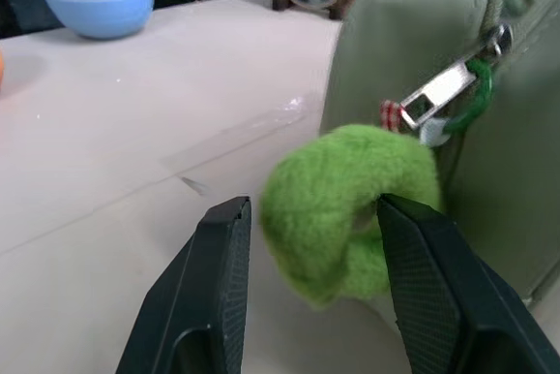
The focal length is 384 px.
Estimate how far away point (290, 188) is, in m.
0.087
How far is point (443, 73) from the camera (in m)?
0.103
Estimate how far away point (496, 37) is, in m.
0.098
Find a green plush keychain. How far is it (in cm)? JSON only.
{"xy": [351, 212], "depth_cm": 9.2}
